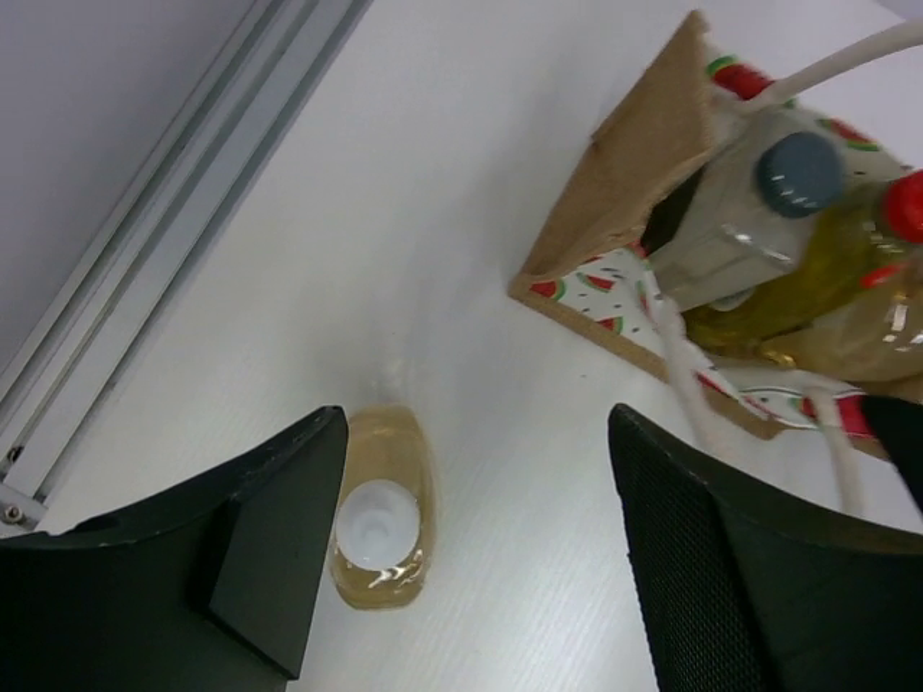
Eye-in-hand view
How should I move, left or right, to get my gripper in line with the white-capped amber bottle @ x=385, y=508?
left
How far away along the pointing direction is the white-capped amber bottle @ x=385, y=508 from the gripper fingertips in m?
0.006 m
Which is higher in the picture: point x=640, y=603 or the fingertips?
the fingertips
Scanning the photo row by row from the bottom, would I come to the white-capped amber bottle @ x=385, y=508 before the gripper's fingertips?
yes
